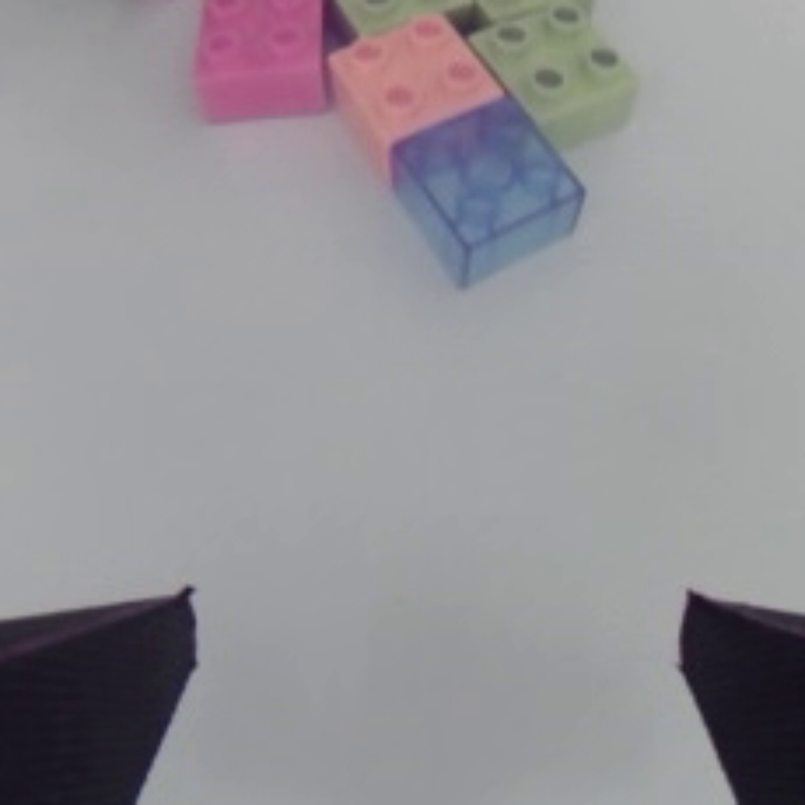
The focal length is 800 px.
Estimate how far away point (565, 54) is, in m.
0.178
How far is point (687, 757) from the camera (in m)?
0.151
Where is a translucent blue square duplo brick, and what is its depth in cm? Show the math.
Position in the image: (491, 194)
Opposite edges: (418, 221), (556, 152)
Size in pixels = √((556 − 418)² + (221 − 152)²) = 154 px
Real size ≈ 3.4 cm
Depth = focal length × real size ÷ size in pixels = 800 × 3.4 ÷ 154 = 17.7 cm
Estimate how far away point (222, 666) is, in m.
0.154
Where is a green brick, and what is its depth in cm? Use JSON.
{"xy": [561, 68], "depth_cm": 17.5}
